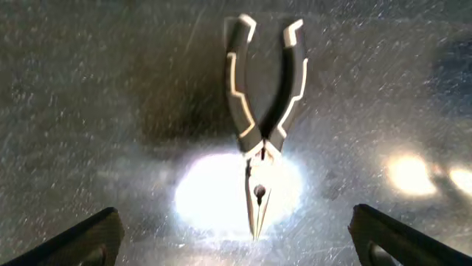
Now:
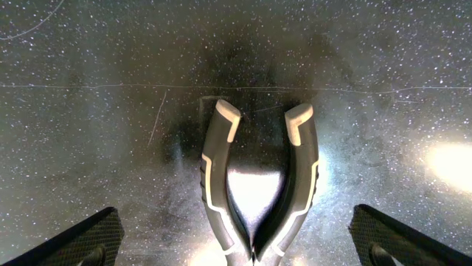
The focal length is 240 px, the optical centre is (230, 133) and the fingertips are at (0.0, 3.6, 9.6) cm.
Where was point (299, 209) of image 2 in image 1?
[296, 94]
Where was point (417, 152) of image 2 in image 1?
[370, 64]
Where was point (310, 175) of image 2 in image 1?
[303, 68]
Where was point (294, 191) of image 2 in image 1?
[292, 82]
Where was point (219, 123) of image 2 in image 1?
[242, 26]
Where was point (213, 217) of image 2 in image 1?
[234, 104]
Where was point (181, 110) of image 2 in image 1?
[210, 27]
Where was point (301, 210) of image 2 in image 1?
[297, 96]
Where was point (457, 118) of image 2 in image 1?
[391, 41]
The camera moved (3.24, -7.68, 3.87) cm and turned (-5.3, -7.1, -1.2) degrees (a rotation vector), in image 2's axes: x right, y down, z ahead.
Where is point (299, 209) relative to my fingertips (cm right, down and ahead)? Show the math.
In image 1: (296, 94)
Lens distortion: small
Without the rotation = (296, 94) rotated by (5.3, 7.1, 1.2) degrees = (332, 70)
Shift in y = 70 - 209 = -139 px
Pixels from centre = 70 - 133 = -63 px
Depth = (focal length * move down - pixels from centre * move ahead) / shift = (240 * (-7.68) - (-63) * 3.87) / (-139) = (-1843.2 - (-243.81)) / (-139) = -1599.39 / (-139) = 11.5 cm
Right of the camera = (x - centre x) * depth / focal length = (299 - 230) * 11.5 / 240 = 3.3 cm
Down from the camera = (y - centre y) * depth / focal length = (209 - 133) * 11.5 / 240 = 3.6 cm
Offset = (right, down, depth) - fingertips = (3.3, 3.6, 11.5) - (0.0, 3.6, 9.6) = (3.3, 0.0, 1.9) cm
Would the fingertips close on that exact spot? no
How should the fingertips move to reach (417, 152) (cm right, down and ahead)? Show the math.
In image 1: (370, 64)
Lens distortion: small
Without the rotation = (370, 64) rotated by (5.3, 7.1, 1.2) degrees = (421, 35)
Shift in y = 35 - 152 = -117 px
Pixels from centre = 35 - 133 = -98 px
Depth = (focal length * move down - pixels from centre * move ahead) / shift = (240 * (-7.68) - (-98) * 3.87) / (-117) = (-1843.2 - (-379.26)) / (-117) = -1463.94 / (-117) = 12.5 cm
Right of the camera: about 9.9 cm
Down from the camera: about 1.0 cm
Offset = (right, down, depth) - fingertips = (9.9, 1.0, 12.5) - (0.0, 3.6, 9.6) = (9.9, -2.6, 2.9) cm
Would the fingertips close on that exact spot? no
